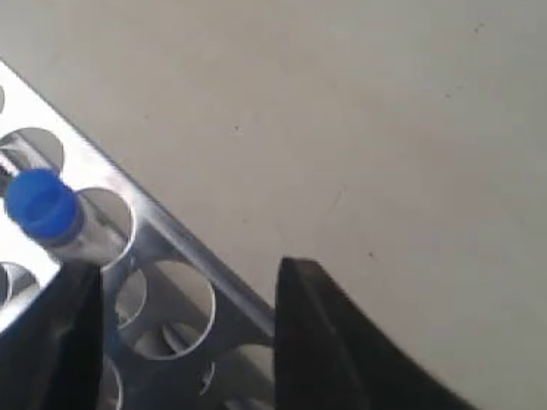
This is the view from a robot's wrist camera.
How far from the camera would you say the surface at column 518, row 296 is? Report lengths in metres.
about 0.255 m

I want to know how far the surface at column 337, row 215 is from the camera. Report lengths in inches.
about 10.5 in

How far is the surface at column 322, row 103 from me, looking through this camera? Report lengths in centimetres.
about 29.4 cm

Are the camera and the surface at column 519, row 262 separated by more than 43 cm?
no

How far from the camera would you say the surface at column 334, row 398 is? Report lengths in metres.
about 0.088 m

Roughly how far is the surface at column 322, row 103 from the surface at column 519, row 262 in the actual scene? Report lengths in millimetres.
about 92 mm

